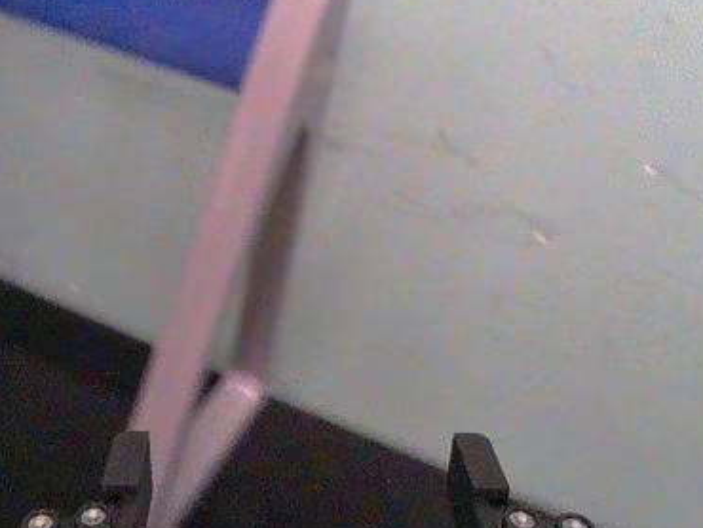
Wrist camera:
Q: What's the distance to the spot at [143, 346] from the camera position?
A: 47.0 cm.
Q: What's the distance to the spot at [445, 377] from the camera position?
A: 44.8 cm.
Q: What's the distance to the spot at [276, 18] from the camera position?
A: 27.7 cm.
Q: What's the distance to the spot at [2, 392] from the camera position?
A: 39.1 cm.
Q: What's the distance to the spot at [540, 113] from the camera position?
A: 39.1 cm.
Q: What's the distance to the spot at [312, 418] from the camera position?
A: 45.9 cm.
